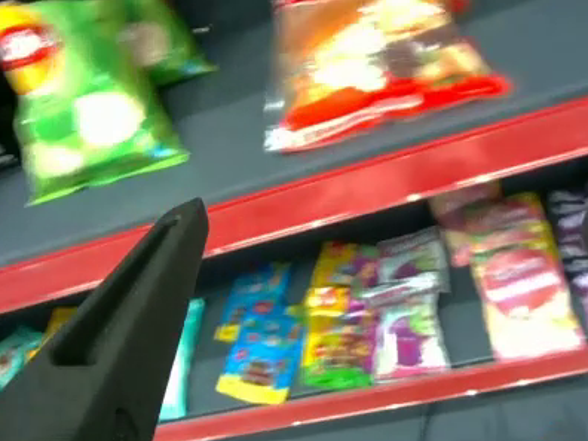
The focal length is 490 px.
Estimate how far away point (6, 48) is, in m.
0.415
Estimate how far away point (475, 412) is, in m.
1.007
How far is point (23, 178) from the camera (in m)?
0.527
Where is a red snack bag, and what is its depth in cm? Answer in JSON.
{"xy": [377, 60], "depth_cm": 36.4}
